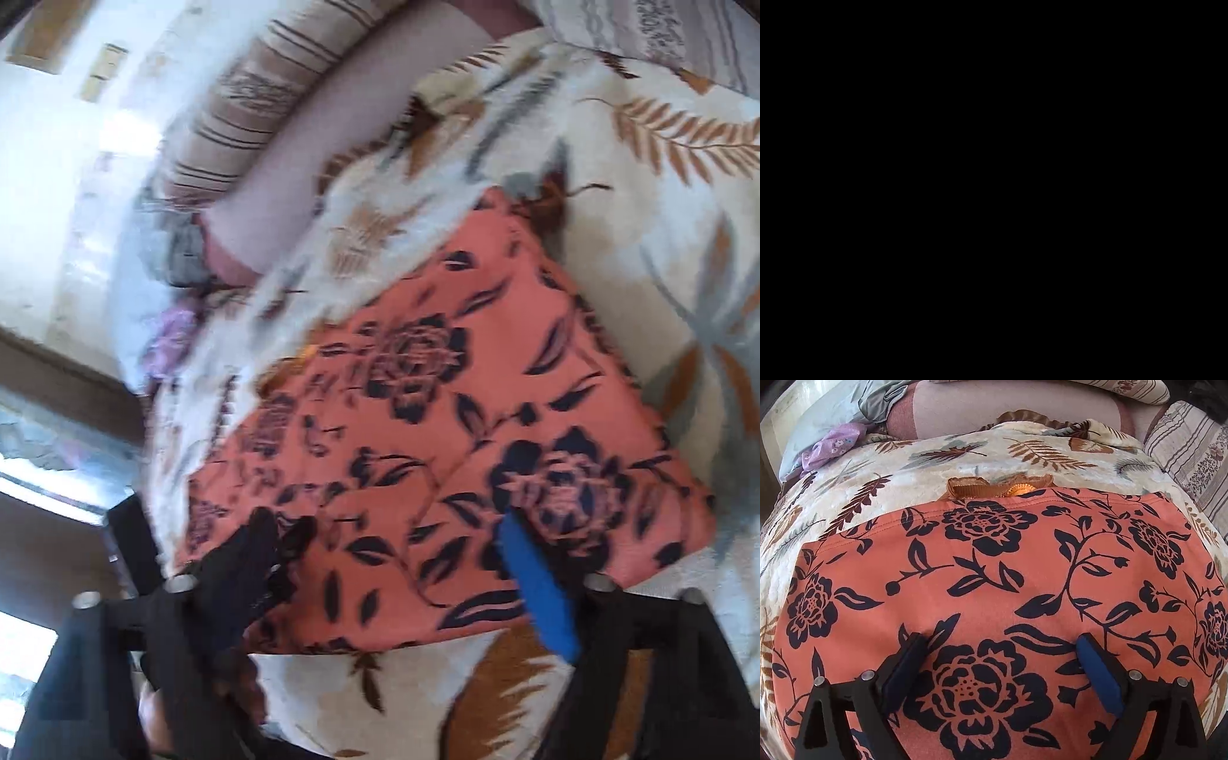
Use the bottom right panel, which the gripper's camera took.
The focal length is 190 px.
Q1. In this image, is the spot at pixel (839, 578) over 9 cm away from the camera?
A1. yes

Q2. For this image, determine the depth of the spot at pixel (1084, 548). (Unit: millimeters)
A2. About 136 mm.

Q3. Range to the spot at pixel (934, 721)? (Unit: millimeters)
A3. It's 71 mm away.

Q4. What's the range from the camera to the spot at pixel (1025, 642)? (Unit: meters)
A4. The depth is 0.098 m.

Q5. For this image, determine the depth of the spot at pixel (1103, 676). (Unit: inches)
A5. 2.7 in from the camera.

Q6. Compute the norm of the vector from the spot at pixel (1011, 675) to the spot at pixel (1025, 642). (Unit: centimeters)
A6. Straight line: 2.0 cm.

